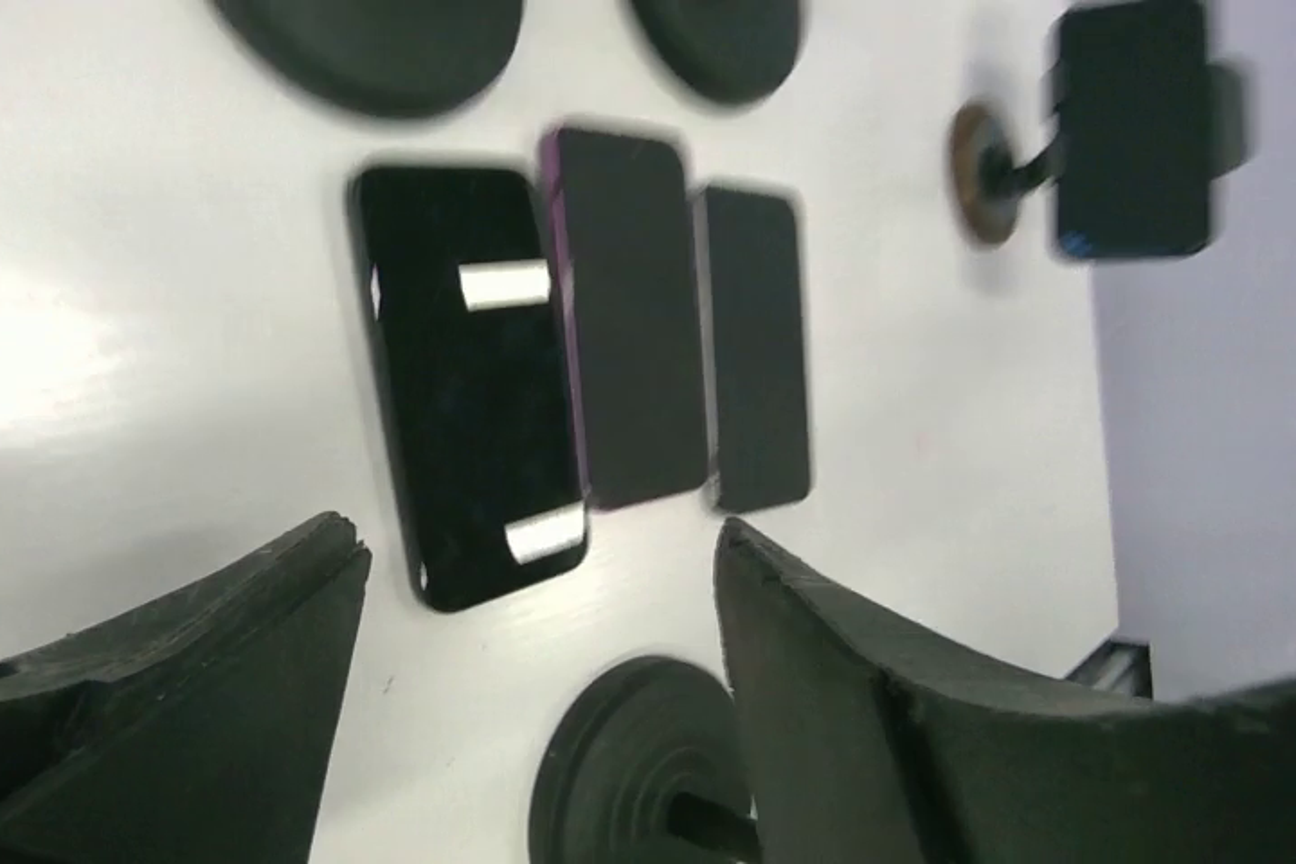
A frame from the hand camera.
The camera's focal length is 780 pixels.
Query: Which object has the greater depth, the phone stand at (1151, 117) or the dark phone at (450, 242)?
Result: the phone stand
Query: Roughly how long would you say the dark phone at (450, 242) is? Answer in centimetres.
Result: ~14.5cm
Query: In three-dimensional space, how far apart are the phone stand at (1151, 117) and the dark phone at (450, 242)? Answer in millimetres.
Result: ~411mm
